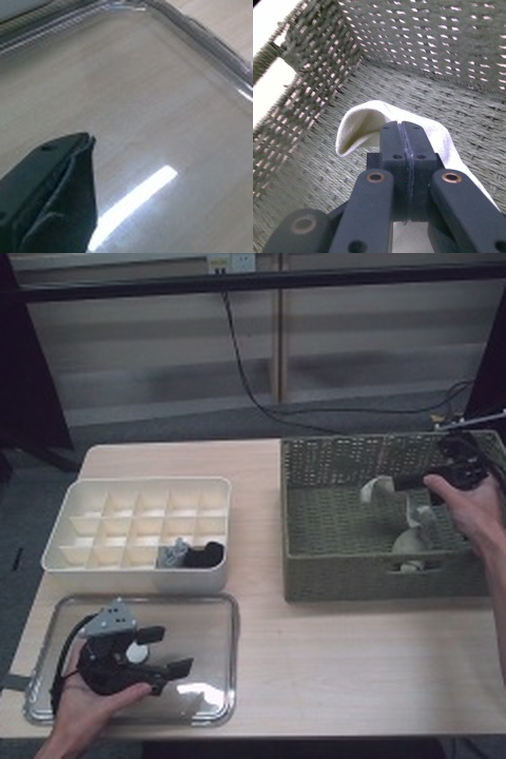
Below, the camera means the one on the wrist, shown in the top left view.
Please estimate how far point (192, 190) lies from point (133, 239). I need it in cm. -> Close to 2.8cm.
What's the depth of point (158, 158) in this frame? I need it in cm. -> Looks like 16.6cm.
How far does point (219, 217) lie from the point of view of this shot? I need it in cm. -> It's roughly 15.4cm from the lens.
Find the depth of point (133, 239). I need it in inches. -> Its depth is about 5.8in.
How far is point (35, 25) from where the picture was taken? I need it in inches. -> About 7.7in.
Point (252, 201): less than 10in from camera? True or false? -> True
